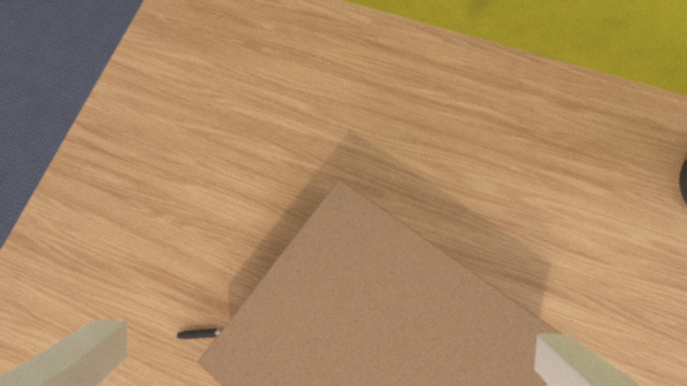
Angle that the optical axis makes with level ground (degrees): 74 deg
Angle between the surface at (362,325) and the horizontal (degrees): 0 deg
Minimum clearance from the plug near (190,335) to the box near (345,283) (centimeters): 1.3 cm
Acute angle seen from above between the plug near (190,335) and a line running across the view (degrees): 4 deg
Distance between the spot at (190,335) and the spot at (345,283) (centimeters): 17.3 cm
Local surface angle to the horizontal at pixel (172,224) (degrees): 0 deg
